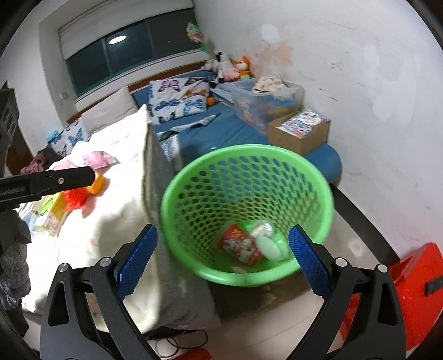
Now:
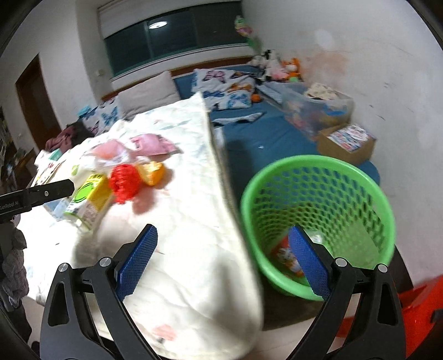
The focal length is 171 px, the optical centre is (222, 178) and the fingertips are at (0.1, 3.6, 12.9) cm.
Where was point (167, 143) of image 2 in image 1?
[108, 156]
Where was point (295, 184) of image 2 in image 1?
[226, 176]
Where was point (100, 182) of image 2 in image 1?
[57, 197]
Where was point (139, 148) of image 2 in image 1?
[85, 164]
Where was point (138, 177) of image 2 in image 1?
[83, 188]
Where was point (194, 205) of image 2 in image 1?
[120, 204]
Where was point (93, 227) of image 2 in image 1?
[56, 234]
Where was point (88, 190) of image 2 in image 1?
[49, 204]
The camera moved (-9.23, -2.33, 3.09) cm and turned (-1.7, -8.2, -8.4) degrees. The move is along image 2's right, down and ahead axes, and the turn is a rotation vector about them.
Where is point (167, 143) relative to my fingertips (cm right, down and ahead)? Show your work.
In image 1: (108, 156)
Lens distortion: too large to triangulate
Depth by eye: about 31.7 cm
Right of the camera: about -10.7 cm
Down from the camera: about -6.9 cm
Offset = (right, down, depth) - fingertips = (-10.7, -6.9, 31.7) - (0.1, 3.6, 12.9) = (-10.8, -10.5, 18.8) cm
Between the fingers? no
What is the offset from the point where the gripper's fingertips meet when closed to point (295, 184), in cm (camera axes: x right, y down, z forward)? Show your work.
In image 1: (226, 176)
Lens distortion: too large to triangulate
Depth by eye: about 34.1 cm
Right of the camera: about 15.5 cm
Down from the camera: about 1.3 cm
Offset = (right, down, depth) - fingertips = (15.5, 1.3, 34.1) - (0.1, 3.6, 12.9) = (15.4, -2.3, 21.2) cm
Between the fingers? no
